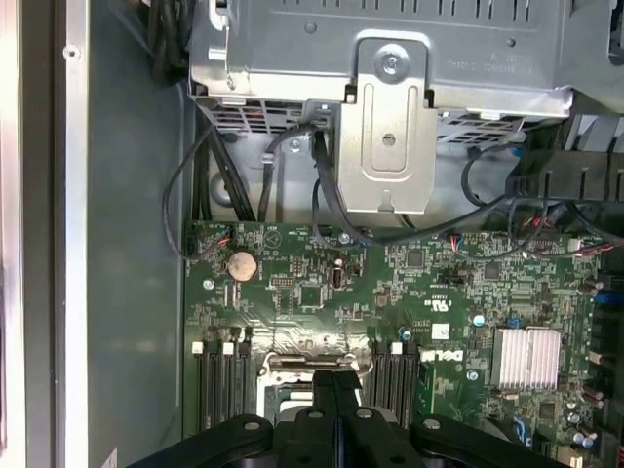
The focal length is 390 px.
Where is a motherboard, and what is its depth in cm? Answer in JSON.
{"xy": [475, 341], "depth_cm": 28.6}
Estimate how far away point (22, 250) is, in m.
0.12
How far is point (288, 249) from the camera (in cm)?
27.4
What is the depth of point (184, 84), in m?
0.25
